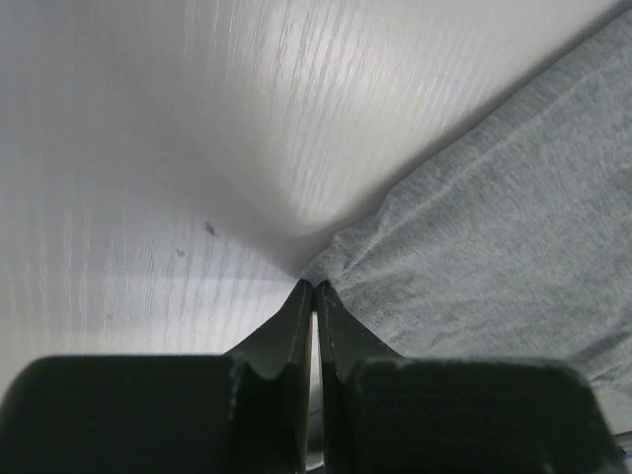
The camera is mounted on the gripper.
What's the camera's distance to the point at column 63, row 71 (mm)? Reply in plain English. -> The point at column 63, row 71 is at a depth of 90 mm.
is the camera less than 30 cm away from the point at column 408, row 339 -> Yes
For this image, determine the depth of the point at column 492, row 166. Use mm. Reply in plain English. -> The point at column 492, row 166 sits 137 mm from the camera.
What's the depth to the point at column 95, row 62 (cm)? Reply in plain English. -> The estimated depth of the point at column 95, row 62 from the camera is 9.1 cm.
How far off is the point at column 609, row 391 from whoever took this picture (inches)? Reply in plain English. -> Relative to the camera, the point at column 609, row 391 sits at a depth of 9.3 in.
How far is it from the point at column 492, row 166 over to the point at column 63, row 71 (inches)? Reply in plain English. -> Taking depth into account, the point at column 492, row 166 and the point at column 63, row 71 are 5.2 in apart.
